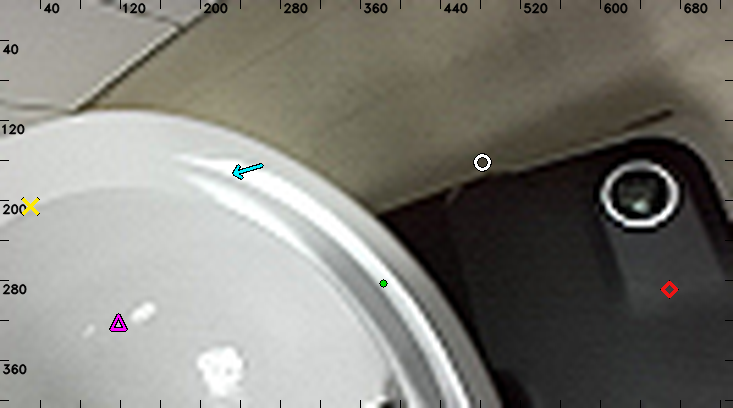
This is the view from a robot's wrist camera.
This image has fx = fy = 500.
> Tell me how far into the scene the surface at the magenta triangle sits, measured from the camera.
Along the camera's viewing axis, the surface at the magenta triangle is 0.186 m out.
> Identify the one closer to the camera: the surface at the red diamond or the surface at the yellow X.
When the surface at the red diamond and the surface at the yellow X are compared by distance to the camera, the closer is the surface at the yellow X.
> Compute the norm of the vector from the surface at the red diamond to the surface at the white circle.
The direct distance between the surface at the red diamond and the surface at the white circle works out to 0.409 m.
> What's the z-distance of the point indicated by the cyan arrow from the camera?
The depth of the point indicated by the cyan arrow is 0.154 m.
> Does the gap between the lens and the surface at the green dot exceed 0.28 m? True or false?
false
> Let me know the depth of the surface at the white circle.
The distance between the lens and the surface at the white circle is 0.789 m.
